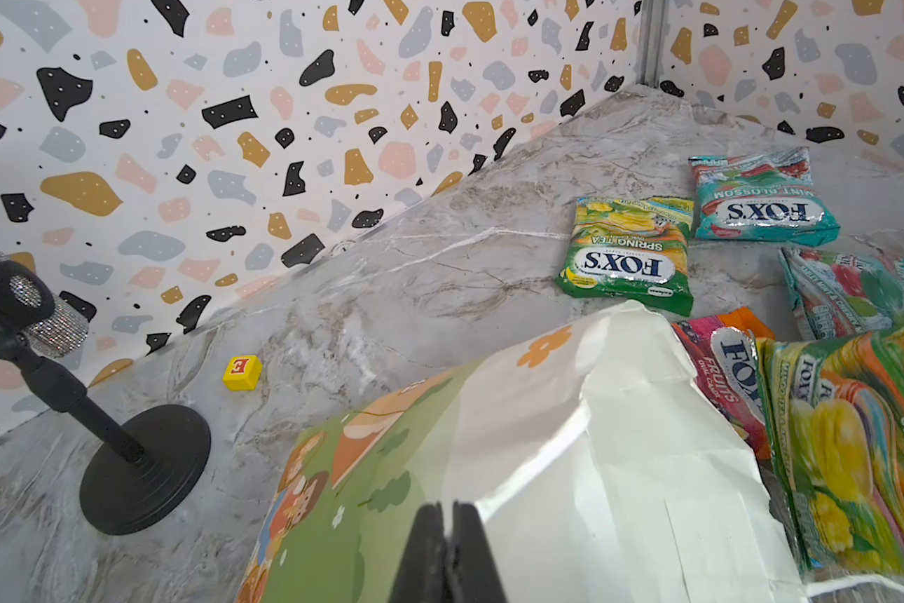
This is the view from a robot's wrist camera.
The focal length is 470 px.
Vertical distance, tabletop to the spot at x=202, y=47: 10.2 inches
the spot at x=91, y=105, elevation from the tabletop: 9.7 inches
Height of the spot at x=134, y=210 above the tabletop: 5.7 inches
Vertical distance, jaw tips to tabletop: 11.3 inches
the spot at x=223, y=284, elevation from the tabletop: 0.6 inches
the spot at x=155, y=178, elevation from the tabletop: 6.5 inches
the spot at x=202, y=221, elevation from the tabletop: 4.0 inches
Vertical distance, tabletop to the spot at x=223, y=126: 7.3 inches
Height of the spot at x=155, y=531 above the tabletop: 0.0 inches
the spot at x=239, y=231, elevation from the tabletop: 2.7 inches
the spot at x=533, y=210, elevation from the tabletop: 0.0 inches
